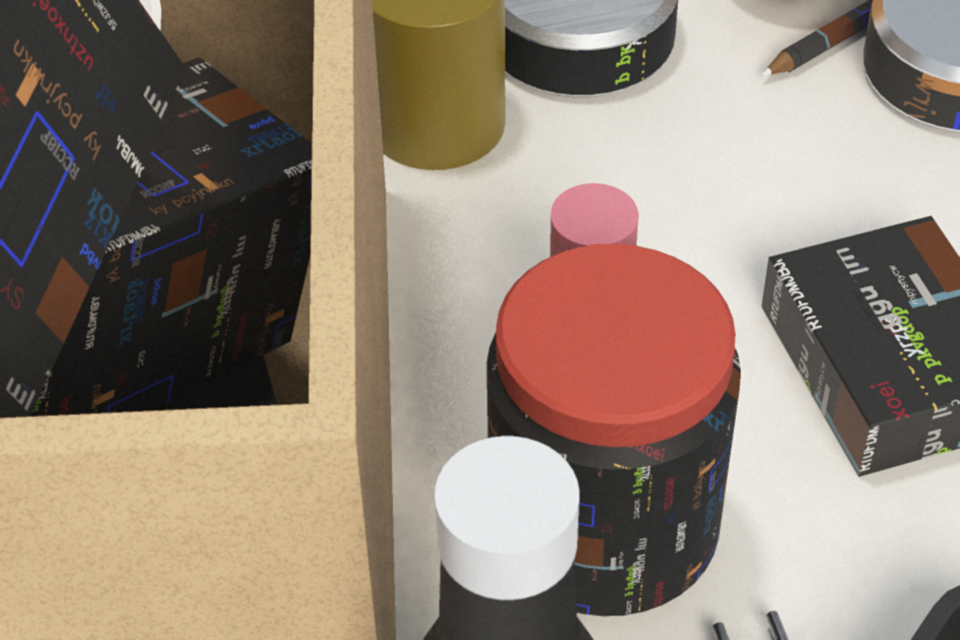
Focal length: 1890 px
> How far from the camera would you say the spot at <481, 45> is?
a) 179 mm
b) 365 mm
c) 746 mm
c
> What's the depth to the jar located at <624, 411>?
a) 1138 mm
b) 4669 mm
c) 562 mm
d) 2305 mm
c
> Please give distance of the jar located at <624, 411> from the box located at <875, 338>.
a) 77 mm
b) 227 mm
c) 158 mm
d) 110 mm
c
